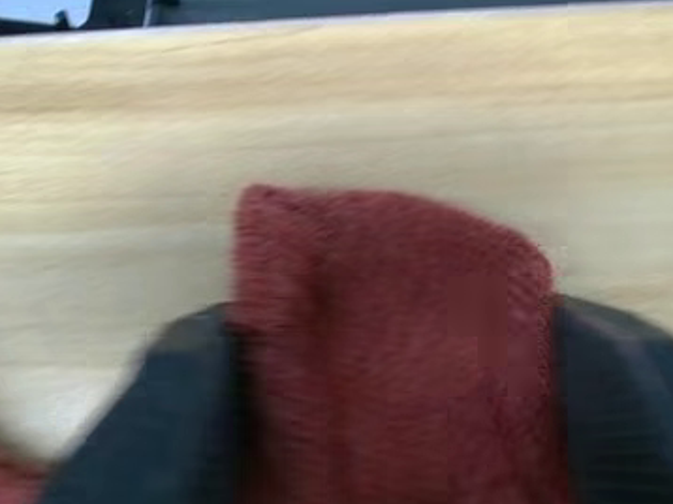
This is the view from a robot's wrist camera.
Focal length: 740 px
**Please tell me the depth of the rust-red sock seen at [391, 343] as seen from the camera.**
It's about 9.5cm away.

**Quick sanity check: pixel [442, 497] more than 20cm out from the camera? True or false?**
false

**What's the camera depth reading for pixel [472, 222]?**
The camera is 10.4cm from pixel [472, 222].

